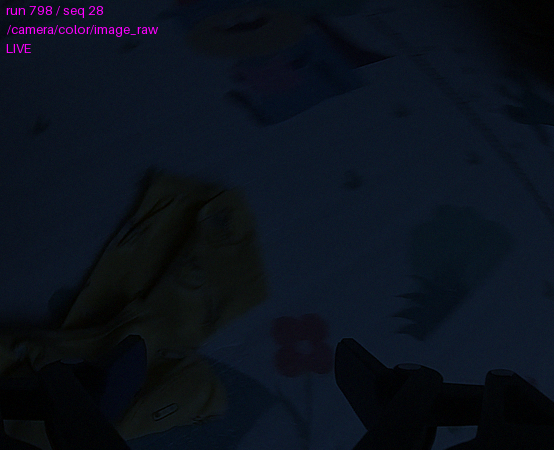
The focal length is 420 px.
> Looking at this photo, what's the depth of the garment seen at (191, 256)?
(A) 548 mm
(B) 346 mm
(B)
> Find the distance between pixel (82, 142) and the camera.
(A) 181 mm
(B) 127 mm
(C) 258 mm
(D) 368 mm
(D)
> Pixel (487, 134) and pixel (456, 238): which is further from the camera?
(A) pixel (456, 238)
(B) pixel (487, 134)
(B)
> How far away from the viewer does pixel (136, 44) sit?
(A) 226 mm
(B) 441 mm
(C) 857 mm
(B)
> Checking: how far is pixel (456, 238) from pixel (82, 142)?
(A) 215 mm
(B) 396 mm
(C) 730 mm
(B)
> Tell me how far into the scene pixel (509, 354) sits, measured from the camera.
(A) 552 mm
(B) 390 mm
(B)
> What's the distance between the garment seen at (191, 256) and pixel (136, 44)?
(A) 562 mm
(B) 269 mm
(B)
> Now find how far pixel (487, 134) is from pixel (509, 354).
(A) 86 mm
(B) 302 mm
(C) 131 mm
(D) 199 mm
(B)
